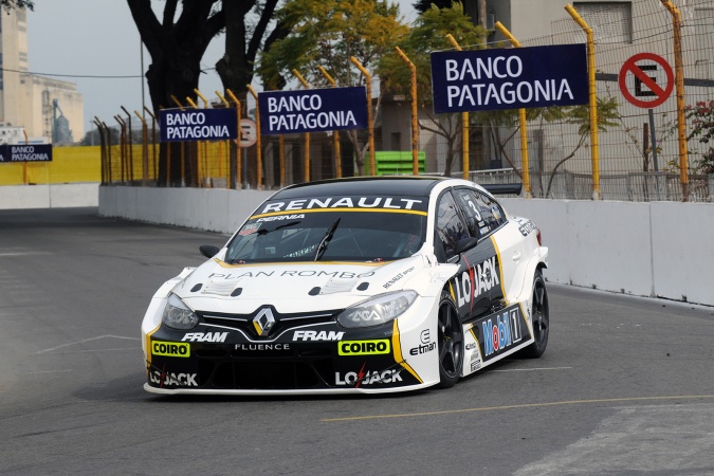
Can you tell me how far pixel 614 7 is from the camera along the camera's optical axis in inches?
1738

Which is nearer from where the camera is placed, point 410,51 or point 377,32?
point 410,51

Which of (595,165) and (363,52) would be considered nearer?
(595,165)

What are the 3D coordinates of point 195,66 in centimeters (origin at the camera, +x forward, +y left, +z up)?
(4603, 524, 556)

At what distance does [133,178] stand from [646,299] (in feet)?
105

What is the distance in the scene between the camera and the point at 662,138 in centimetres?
1498

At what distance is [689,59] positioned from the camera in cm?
1452

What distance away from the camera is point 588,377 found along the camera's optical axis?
9.09 m

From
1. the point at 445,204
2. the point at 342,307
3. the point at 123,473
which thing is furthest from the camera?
the point at 445,204

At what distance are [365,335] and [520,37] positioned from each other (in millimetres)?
37744

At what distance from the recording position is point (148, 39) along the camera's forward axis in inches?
1806

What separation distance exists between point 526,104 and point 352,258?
376 inches

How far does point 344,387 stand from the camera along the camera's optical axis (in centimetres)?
816

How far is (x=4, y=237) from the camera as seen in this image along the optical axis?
31594mm

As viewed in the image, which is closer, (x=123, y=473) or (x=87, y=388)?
(x=123, y=473)

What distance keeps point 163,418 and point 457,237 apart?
8.31 ft

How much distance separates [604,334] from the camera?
38.2ft

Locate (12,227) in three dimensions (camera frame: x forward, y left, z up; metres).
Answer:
(37.03, 8.98, 0.26)

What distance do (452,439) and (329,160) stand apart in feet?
70.5

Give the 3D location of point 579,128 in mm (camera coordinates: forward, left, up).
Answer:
(17062, -2664, 1313)

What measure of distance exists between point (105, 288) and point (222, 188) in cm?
1541

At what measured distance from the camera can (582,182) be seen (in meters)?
16.8

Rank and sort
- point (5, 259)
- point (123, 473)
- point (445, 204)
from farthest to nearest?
point (5, 259) → point (445, 204) → point (123, 473)
